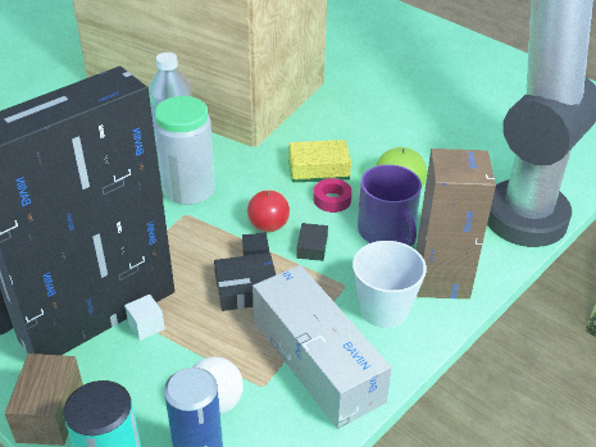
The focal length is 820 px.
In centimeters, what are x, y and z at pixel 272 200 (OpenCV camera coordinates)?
(-3.6, -3.2, 115.6)

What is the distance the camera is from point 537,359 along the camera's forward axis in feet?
7.277

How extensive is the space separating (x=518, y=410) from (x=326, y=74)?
3.545 ft

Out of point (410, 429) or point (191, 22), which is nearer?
point (191, 22)

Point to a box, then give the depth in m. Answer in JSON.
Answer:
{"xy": [454, 220], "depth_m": 1.002}

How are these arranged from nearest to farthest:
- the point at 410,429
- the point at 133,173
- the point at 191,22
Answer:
the point at 133,173
the point at 191,22
the point at 410,429

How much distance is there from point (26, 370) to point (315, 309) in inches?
13.23

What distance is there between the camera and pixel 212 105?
133.4 cm

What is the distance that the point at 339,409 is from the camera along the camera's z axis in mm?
911

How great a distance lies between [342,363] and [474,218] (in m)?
0.244

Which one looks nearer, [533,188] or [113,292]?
[113,292]

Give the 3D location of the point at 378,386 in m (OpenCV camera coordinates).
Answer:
(0.092, 0.185, 0.929)

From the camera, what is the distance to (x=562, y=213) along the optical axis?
3.852ft

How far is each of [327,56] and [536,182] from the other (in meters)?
0.574

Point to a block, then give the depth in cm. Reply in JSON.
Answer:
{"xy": [42, 398], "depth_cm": 89.8}

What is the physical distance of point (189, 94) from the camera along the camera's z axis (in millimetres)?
1245

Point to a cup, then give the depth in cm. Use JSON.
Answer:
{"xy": [389, 274], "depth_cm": 108.2}

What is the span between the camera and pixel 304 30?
134.6cm

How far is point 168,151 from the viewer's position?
1164 millimetres

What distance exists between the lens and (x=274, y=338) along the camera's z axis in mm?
1011
